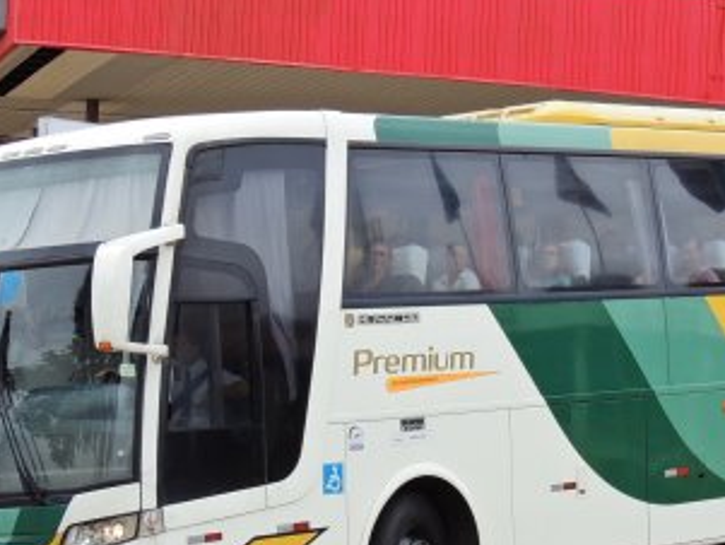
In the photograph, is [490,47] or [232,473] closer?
[232,473]

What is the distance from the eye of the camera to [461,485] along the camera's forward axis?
1380 cm

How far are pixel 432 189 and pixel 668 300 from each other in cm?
238

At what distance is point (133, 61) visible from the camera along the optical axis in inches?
982

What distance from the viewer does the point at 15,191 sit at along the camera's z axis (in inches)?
515

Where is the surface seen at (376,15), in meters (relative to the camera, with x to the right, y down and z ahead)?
(0.16, -2.87, 25.66)

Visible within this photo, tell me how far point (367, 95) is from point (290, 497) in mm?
15629

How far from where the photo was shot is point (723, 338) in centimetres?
1591

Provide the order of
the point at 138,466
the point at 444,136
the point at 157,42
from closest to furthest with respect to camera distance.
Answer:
the point at 138,466
the point at 444,136
the point at 157,42

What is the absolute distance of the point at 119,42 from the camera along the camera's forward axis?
78.3ft

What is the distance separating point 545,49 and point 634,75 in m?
1.40

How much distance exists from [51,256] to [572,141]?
4.11m

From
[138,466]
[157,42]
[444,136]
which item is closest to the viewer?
[138,466]

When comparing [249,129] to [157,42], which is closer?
[249,129]

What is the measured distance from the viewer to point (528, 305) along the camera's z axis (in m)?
14.4

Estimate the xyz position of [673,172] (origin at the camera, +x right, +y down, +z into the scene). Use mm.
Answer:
(2160, -696, 15834)

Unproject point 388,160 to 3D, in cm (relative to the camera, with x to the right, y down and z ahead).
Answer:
(16, -67, 1370)

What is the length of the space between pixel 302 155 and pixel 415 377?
1.52 metres

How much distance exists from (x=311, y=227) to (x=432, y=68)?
13.2 metres

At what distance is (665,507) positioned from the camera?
15337mm

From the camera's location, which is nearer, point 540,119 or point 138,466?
point 138,466

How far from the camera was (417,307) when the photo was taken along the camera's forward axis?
44.9ft

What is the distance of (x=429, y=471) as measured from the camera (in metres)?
13.6
